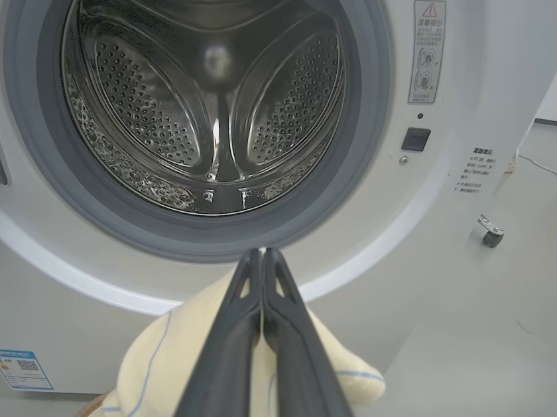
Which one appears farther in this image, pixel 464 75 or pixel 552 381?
pixel 552 381

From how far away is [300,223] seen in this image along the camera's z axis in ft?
1.18

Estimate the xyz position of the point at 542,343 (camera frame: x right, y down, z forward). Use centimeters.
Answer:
(61.0, 31.4, 75.6)

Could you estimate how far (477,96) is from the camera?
0.28 metres

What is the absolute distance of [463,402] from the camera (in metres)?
0.60

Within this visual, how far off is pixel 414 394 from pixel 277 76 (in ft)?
2.10

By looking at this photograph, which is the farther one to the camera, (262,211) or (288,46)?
(288,46)

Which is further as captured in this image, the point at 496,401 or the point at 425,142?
the point at 496,401

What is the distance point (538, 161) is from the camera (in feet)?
6.25

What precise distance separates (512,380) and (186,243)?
0.72 m

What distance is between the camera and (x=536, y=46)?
262 millimetres

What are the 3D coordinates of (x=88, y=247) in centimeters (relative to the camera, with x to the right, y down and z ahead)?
(-21.0, 4.4, 34.9)

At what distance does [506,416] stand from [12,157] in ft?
2.77

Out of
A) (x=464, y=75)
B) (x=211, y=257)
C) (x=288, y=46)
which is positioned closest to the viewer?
(x=464, y=75)

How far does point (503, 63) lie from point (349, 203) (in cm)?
17.9

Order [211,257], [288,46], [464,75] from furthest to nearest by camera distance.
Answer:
[288,46] → [211,257] → [464,75]

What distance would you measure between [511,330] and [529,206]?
2.513 ft

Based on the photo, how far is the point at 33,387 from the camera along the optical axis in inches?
18.47

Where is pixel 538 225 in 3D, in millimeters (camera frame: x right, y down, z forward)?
(946, 62, 1205)

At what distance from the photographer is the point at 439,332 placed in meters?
0.73

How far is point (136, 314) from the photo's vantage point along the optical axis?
390mm

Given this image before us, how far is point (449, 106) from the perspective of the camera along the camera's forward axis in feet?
0.97

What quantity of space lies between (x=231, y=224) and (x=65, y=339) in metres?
0.27
